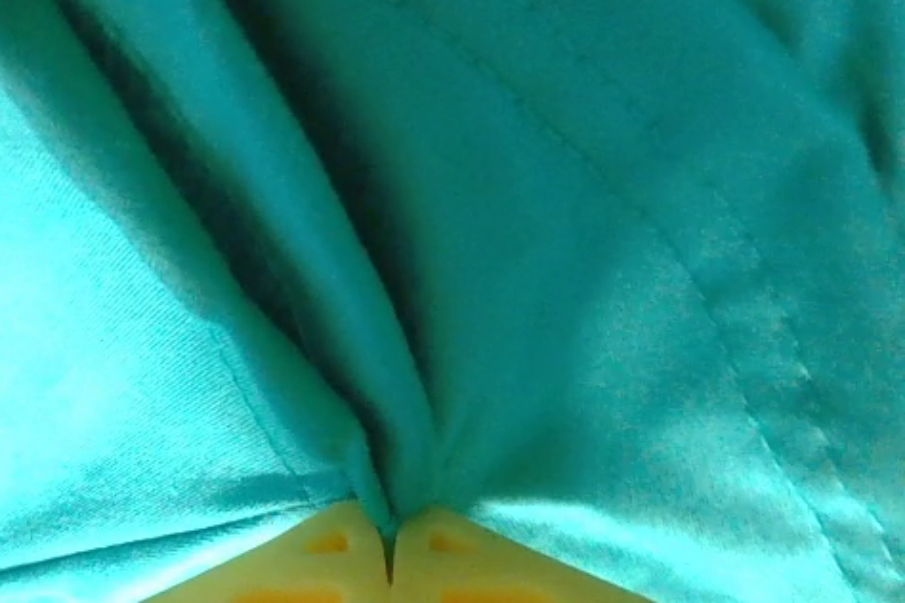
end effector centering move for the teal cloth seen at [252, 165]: Left by 1.4 centimeters / up by 4.8 centimeters.
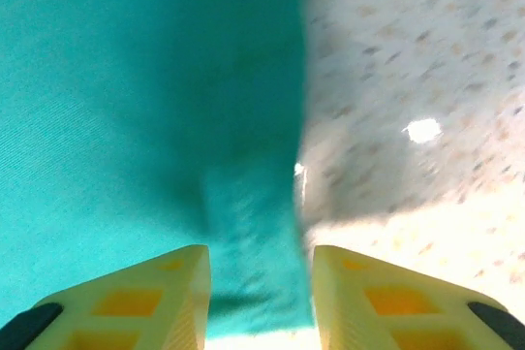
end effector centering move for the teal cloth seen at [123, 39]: Left by 3.0 centimeters / up by 5.2 centimeters.
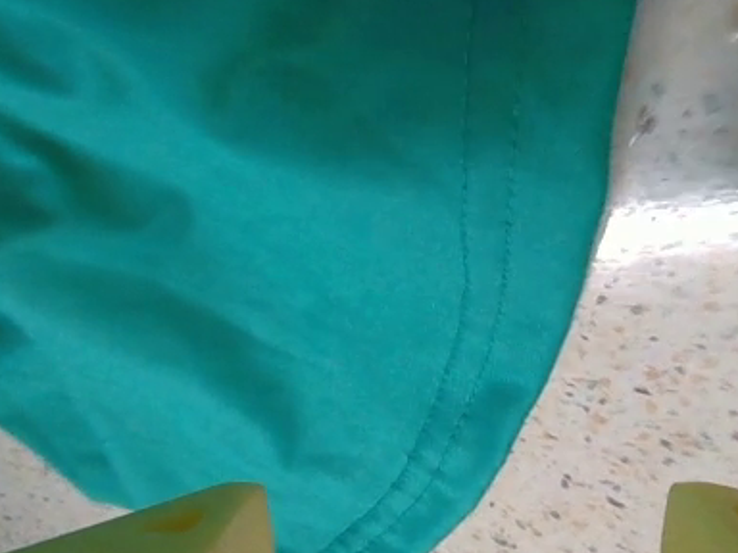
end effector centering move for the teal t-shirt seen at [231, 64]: Left by 3.4 centimeters / up by 4.7 centimeters.
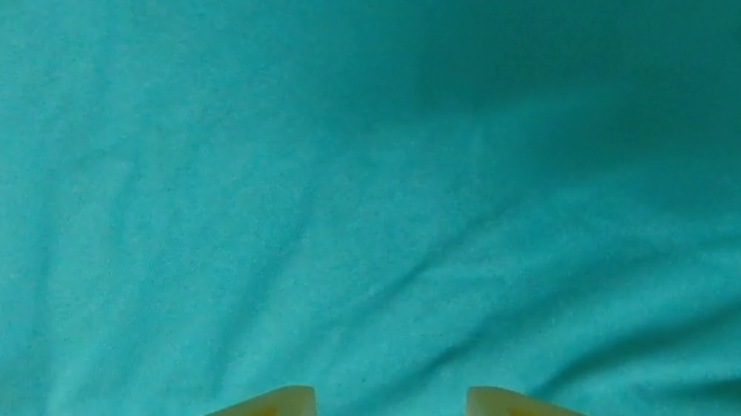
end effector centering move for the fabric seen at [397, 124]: Right by 0.2 centimeters / up by 2.5 centimeters.
